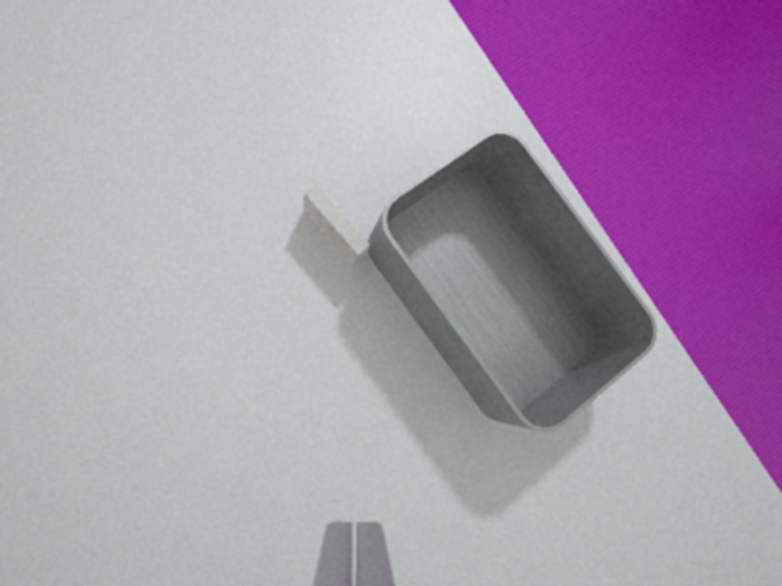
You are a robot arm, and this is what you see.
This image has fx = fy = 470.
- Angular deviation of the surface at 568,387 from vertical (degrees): 0
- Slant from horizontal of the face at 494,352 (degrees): 0
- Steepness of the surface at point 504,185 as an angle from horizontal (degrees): 89
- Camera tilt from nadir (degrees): 15
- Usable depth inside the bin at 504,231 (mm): 74
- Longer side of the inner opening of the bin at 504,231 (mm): 215
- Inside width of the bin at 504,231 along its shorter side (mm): 137
